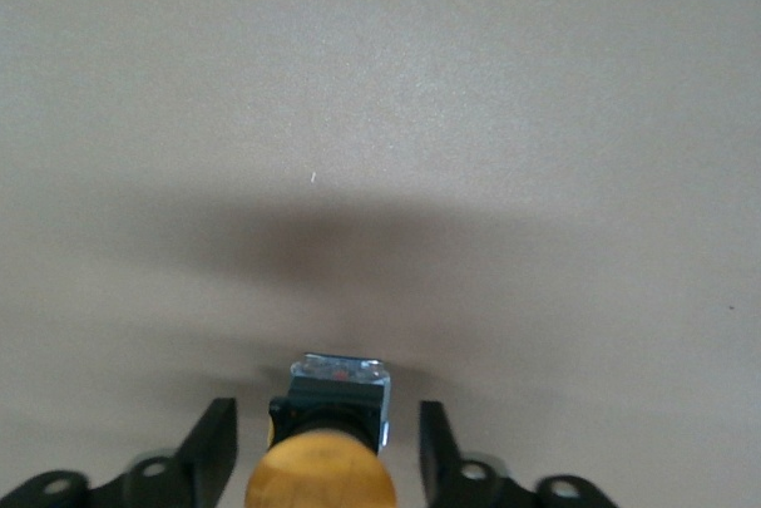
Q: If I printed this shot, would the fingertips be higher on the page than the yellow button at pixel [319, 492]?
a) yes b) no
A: a) yes
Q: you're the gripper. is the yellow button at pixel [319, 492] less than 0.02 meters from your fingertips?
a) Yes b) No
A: b) No
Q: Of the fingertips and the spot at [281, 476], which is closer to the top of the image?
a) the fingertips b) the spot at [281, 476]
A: a) the fingertips
